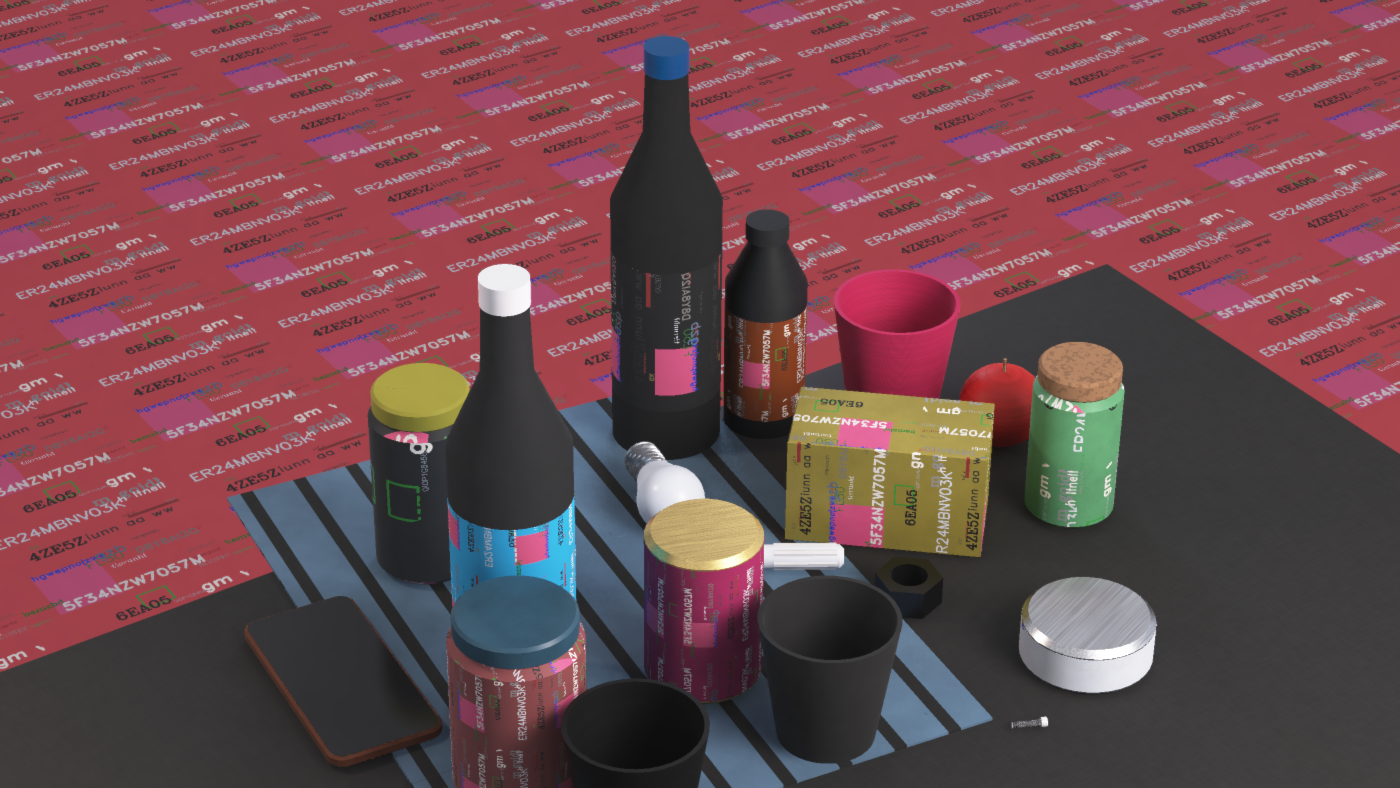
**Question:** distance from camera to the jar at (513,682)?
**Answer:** 1.79 m

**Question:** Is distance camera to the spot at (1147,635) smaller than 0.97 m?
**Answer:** no

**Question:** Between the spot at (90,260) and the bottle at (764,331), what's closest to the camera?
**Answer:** the bottle at (764,331)

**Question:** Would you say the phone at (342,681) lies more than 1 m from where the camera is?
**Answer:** yes

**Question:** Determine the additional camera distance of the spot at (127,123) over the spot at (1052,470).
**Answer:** 2.42 m

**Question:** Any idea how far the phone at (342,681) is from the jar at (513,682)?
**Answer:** 0.20 m

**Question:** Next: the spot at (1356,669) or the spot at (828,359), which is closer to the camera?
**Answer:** the spot at (1356,669)

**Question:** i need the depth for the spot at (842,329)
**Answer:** 2.17 m

